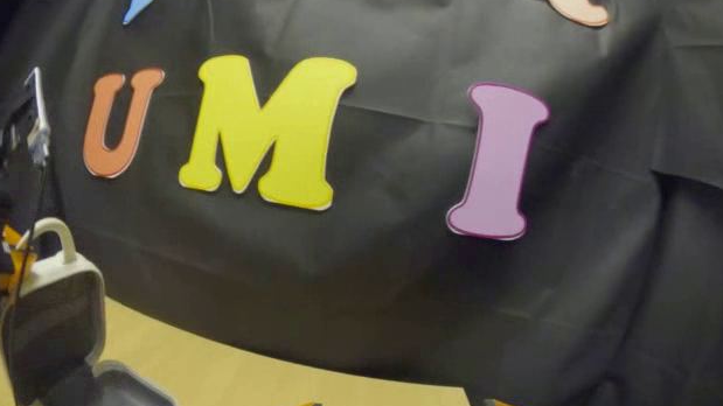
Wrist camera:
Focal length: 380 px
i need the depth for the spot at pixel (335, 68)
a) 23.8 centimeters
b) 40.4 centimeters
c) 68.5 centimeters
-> c
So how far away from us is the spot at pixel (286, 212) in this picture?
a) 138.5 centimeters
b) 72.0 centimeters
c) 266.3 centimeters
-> b
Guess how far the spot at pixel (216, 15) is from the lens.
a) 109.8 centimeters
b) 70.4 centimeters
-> b
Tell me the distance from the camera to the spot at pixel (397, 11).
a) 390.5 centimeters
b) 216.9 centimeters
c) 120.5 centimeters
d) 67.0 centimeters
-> d
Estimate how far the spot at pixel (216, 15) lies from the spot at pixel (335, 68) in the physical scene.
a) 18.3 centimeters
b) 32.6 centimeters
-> b
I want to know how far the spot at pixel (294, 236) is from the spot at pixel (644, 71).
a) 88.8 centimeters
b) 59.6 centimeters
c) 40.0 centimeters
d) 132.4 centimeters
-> a
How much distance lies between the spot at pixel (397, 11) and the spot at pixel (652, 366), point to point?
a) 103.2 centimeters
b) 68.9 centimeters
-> a
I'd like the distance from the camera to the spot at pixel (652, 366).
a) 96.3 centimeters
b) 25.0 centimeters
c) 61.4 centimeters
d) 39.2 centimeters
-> c
